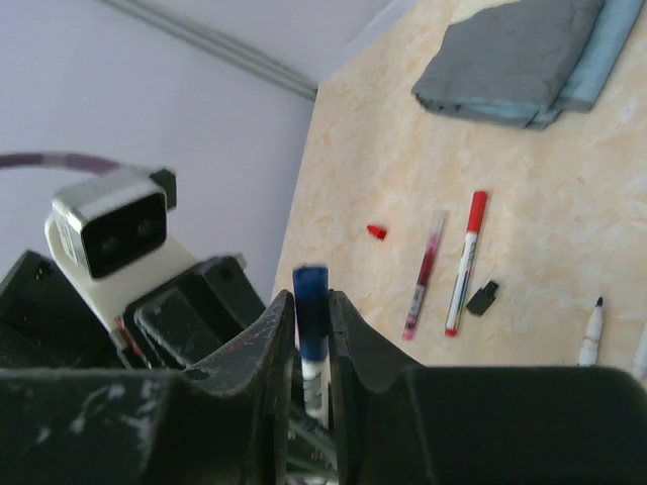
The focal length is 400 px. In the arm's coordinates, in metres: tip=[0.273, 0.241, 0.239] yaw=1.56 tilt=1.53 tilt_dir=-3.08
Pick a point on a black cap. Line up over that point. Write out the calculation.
Black cap: pixel (482, 298)
Spot straight below the gripper: (625, 386)
Error right in the image ≈ -0.074 m
Error up in the image ≈ 0.091 m
Image right, in the arm's axes = (cos(yaw), sin(yaw)) = (cos(1.56), sin(1.56)) = (0.011, 1.000)
Image up, in the arm's axes = (-sin(yaw), cos(yaw)) = (-1.000, 0.011)
Move = error right × image right + error up × image up = -0.074 × (0.011, 1.000) + 0.091 × (-1.000, 0.011) = (-0.092, -0.073) m
New position = tip + move = (0.273, 0.241) + (-0.092, -0.073) = (0.181, 0.168) m
Length of the move = √((-0.092)² + (-0.073)²) = 0.117 m
Lined up before the move (within 0.02 m)? 0.117 ≥ 0.02, so no
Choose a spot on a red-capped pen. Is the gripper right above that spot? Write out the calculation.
Red-capped pen: pixel (464, 263)
Spot straight below the gripper: (625, 386)
Error right in the image ≈ -0.082 m
Error up in the image ≈ 0.132 m
Image right, in the arm's axes = (cos(yaw), sin(yaw)) = (cos(1.56), sin(1.56)) = (0.011, 1.000)
Image up, in the arm's axes = (-sin(yaw), cos(yaw)) = (-1.000, 0.011)
Move = error right × image right + error up × image up = -0.082 × (0.011, 1.000) + 0.132 × (-1.000, 0.011) = (-0.133, -0.081) m
New position = tip + move = (0.273, 0.241) + (-0.133, -0.081) = (0.140, 0.160) m
Length of the move = √((-0.133)² + (-0.081)²) = 0.156 m
Lined up (within 0.02 m)? 0.156 ≥ 0.02, so no
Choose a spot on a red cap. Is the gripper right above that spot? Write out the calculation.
Red cap: pixel (376, 231)
Spot straight below the gripper: (625, 386)
Error right in the image ≈ -0.195 m
Error up in the image ≈ 0.240 m
Image right, in the arm's axes = (cos(yaw), sin(yaw)) = (cos(1.56), sin(1.56)) = (0.011, 1.000)
Image up, in the arm's axes = (-sin(yaw), cos(yaw)) = (-1.000, 0.011)
Move = error right × image right + error up × image up = -0.195 × (0.011, 1.000) + 0.240 × (-1.000, 0.011) = (-0.242, -0.192) m
New position = tip + move = (0.273, 0.241) + (-0.242, -0.192) = (0.031, 0.049) m
Length of the move = √((-0.242)² + (-0.192)²) = 0.309 m
Lined up (within 0.02 m)? 0.309 ≥ 0.02, so no
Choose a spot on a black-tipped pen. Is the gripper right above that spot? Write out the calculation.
Black-tipped pen: pixel (591, 331)
Spot straight below the gripper: (625, 386)
Error right in the image ≈ -0.002 m
Error up in the image ≈ 0.035 m
Image right, in the arm's axes = (cos(yaw), sin(yaw)) = (cos(1.56), sin(1.56)) = (0.011, 1.000)
Image up, in the arm's axes = (-sin(yaw), cos(yaw)) = (-1.000, 0.011)
Move = error right × image right + error up × image up = -0.002 × (0.011, 1.000) + 0.035 × (-1.000, 0.011) = (-0.035, -0.002) m
New position = tip + move = (0.273, 0.241) + (-0.035, -0.002) = (0.238, 0.239) m
Length of the move = √((-0.035)² + (-0.002)²) = 0.035 m
Lined up (within 0.02 m)? 0.035 ≥ 0.02, so no
